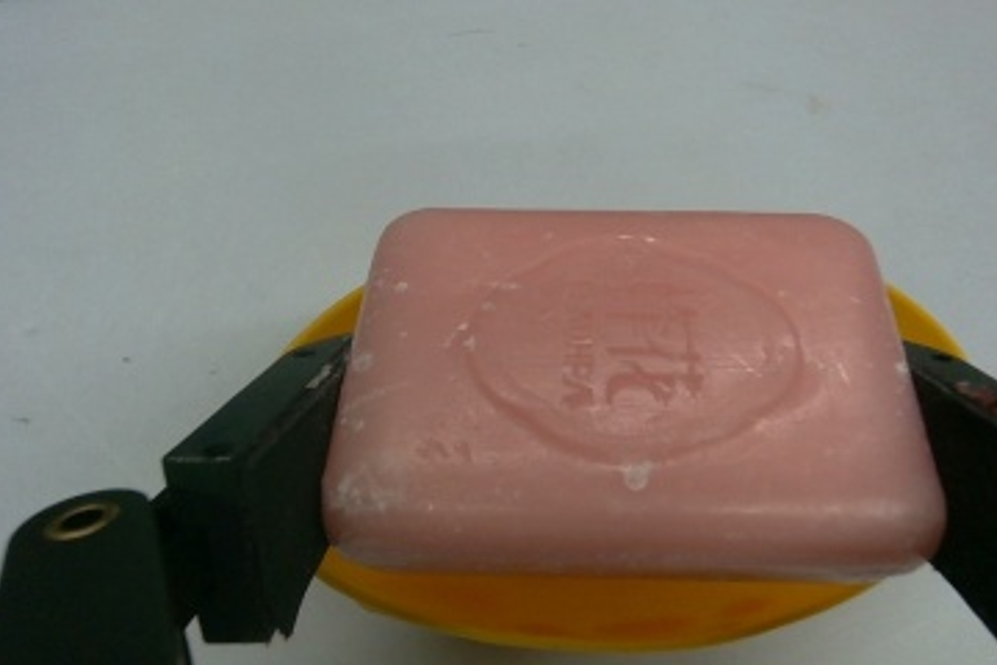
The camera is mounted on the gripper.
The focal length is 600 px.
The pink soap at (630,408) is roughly 1.9 inches across.
